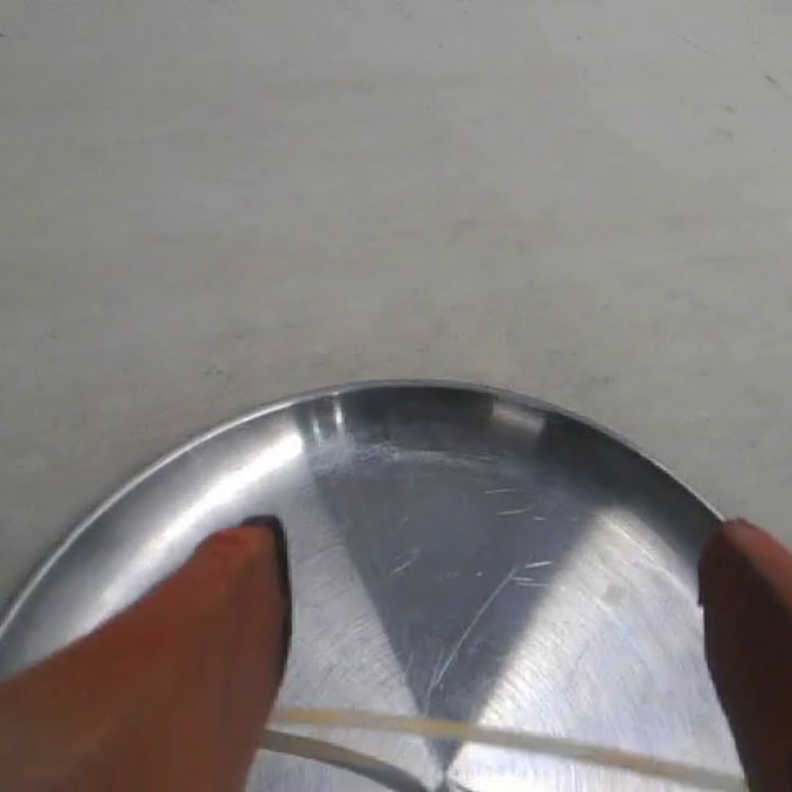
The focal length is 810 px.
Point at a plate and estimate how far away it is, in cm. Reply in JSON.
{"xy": [492, 553], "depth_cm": 26.3}
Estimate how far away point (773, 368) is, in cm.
35.0
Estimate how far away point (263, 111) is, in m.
0.396
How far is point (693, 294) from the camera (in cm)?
37.0
